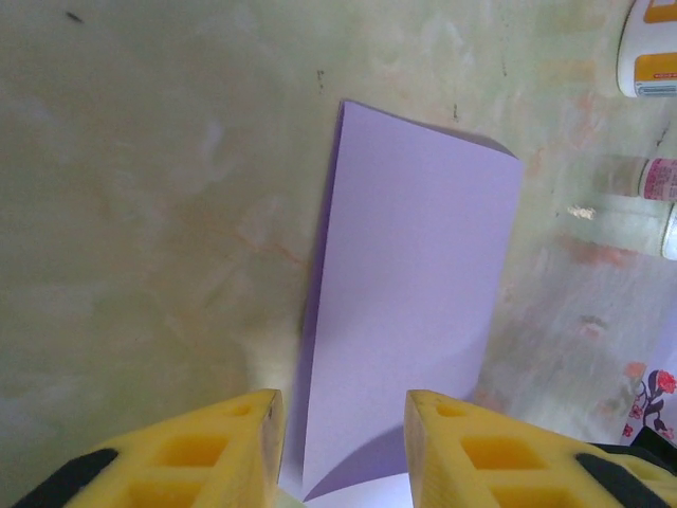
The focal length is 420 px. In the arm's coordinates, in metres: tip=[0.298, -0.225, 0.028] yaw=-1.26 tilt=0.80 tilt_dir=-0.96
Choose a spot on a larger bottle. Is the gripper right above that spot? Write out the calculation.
Larger bottle: pixel (651, 48)
Spot straight below the gripper: (300, 356)
Error right in the picture ~ 0.192 m
Error up in the picture ~ 0.092 m
Picture right, in the arm's axes = (cos(yaw), sin(yaw)) = (cos(-1.26), sin(-1.26)) = (0.306, -0.952)
Picture up, in the arm's axes = (-sin(yaw), cos(yaw)) = (0.952, 0.306)
Move = error right * picture right + error up * picture up = 0.192 * (0.306, -0.952) + 0.092 * (0.952, 0.306) = (0.146, -0.155) m
Target = tip + move = (0.298, -0.225) + (0.146, -0.155) = (0.444, -0.380) m
Distance to move = sqrt(0.146**2 + (-0.155)**2) = 0.213 m
Lined up (within 0.02 m)? 0.213 >= 0.02, so no
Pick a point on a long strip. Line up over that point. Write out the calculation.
Long strip: pixel (413, 307)
Spot straight below the gripper: (300, 356)
Error right in the picture ~ 0.045 m
Error up in the picture ~ 0.000 m
Picture right, in the arm's axes = (cos(yaw), sin(yaw)) = (cos(-1.26), sin(-1.26)) = (0.306, -0.952)
Picture up, in the arm's axes = (-sin(yaw), cos(yaw)) = (0.952, 0.306)
Move = error right * picture right + error up * picture up = 0.045 * (0.306, -0.952) + 0.000 * (0.952, 0.306) = (0.014, -0.043) m
Target = tip + move = (0.298, -0.225) + (0.014, -0.043) = (0.312, -0.268) m
Distance to move = sqrt(0.014**2 + (-0.043)**2) = 0.045 m
Lined up already (within 0.02 m)? 0.045 >= 0.02, so no
